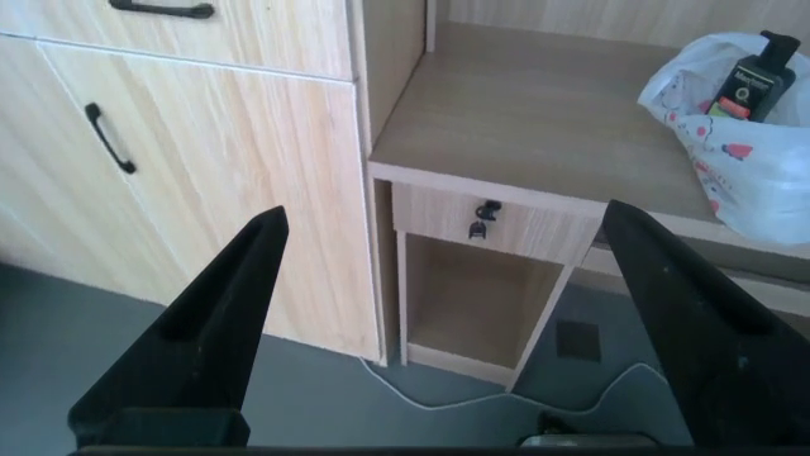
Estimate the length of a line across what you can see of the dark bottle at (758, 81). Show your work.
Physical size ≈ 6.8 cm
Endpoints: (737, 64), (779, 97)
Apparent size = sqrt((779 - 737)^2 + (97 - 64)^2) = 53 px
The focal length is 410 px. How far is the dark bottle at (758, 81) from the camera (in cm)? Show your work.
Distance = focal length * physical size / apparent size = 410 * 6.8 / 53 = 52.6 cm
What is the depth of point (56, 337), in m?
1.183
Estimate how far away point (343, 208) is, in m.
0.638
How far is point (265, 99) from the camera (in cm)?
52.2
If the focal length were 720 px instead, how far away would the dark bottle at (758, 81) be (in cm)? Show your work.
Distance = focal length * physical size / apparent size = 720 * 6.8 / 53 = 92.4 cm
